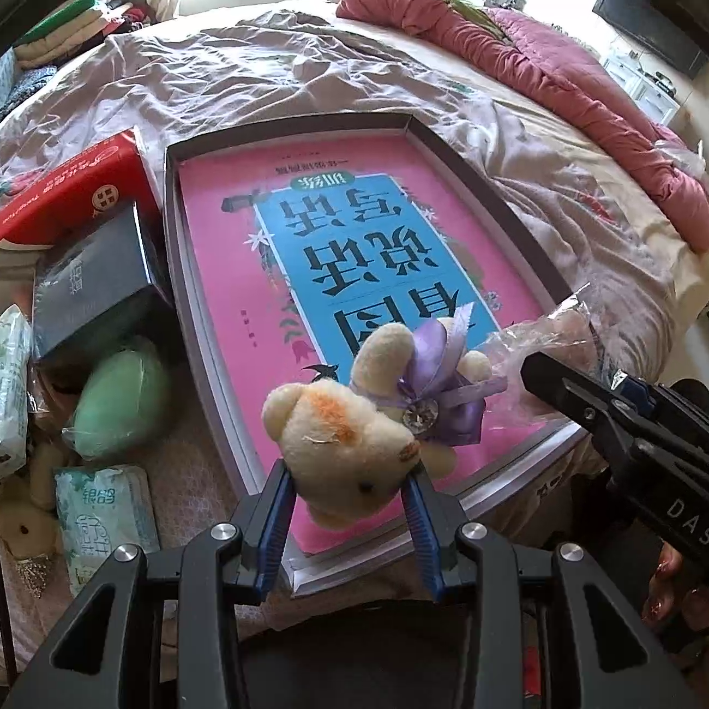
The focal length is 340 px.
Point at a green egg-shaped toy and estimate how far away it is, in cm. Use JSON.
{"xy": [119, 404], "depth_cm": 12.0}
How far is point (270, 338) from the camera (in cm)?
17.5
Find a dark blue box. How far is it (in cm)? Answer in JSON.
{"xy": [92, 284], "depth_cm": 11.6}
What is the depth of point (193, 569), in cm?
6.2
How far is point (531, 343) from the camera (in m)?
0.134
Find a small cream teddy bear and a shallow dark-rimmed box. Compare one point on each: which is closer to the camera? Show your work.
Small cream teddy bear: at (348, 437), depth ~ 10.5 cm
Shallow dark-rimmed box: at (441, 148), depth ~ 23.5 cm
Depths: 10.5 < 23.5
Closer: small cream teddy bear
